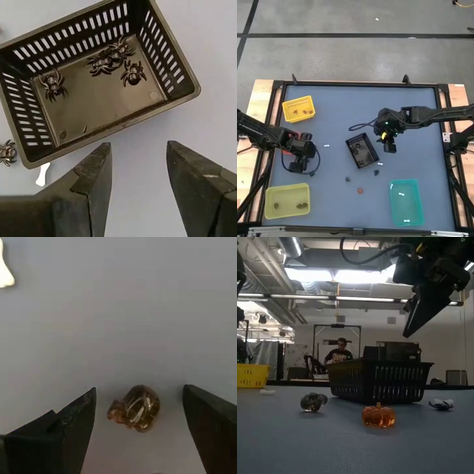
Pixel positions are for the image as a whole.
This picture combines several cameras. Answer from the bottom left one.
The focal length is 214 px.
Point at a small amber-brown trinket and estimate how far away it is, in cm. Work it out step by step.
Location: (134, 409)
Edges: (126, 426), (144, 385)
Size in the image = sqrt((144 - 126)^2 + (426 - 385)^2) = 45 px
Actual size: about 2.1 cm
Depth = focal length * actual size / size in the image = 214 * 2.1 / 45 = 10.0 cm
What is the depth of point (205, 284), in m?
0.107
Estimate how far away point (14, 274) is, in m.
0.110
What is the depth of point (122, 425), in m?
0.112
